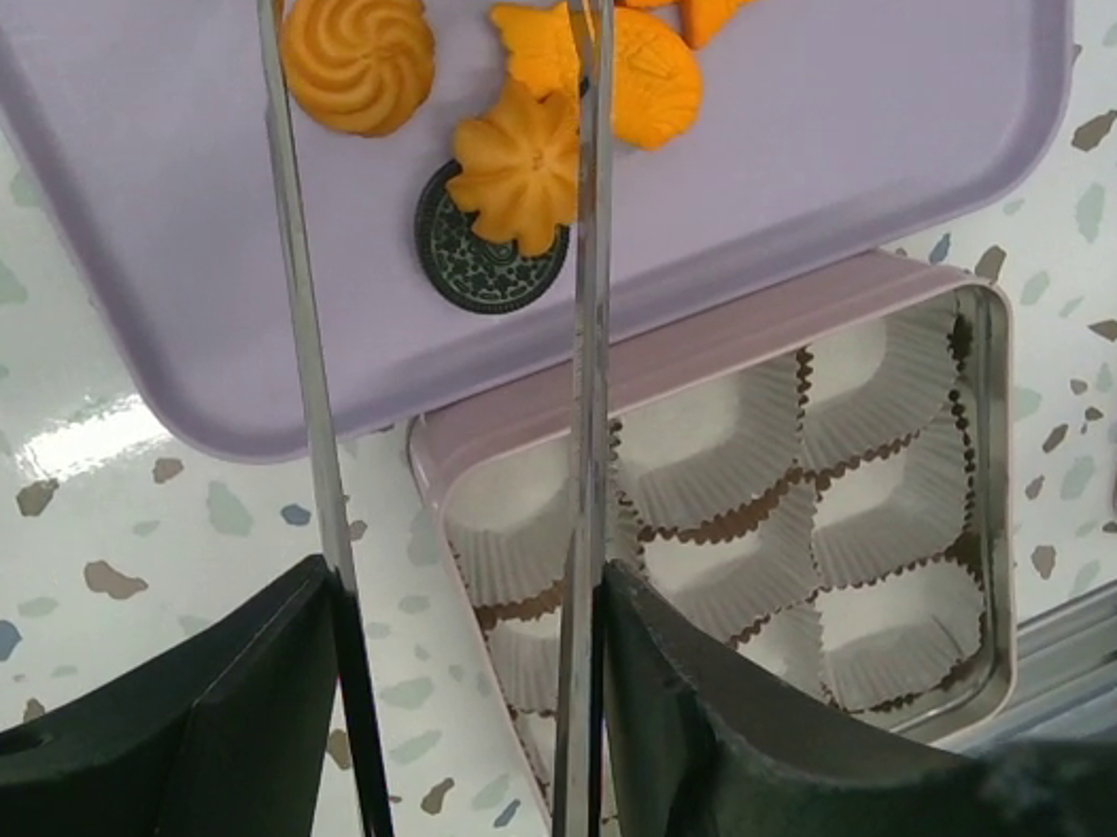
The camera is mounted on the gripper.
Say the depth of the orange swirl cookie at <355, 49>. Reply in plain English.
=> The distance between the lens and the orange swirl cookie at <355, 49> is 20.9 cm.
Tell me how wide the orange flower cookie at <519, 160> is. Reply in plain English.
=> In reality, the orange flower cookie at <519, 160> is 3.3 cm wide.
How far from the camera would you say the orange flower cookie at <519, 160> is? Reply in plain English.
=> In camera coordinates, the orange flower cookie at <519, 160> has a depth of 22.0 cm.
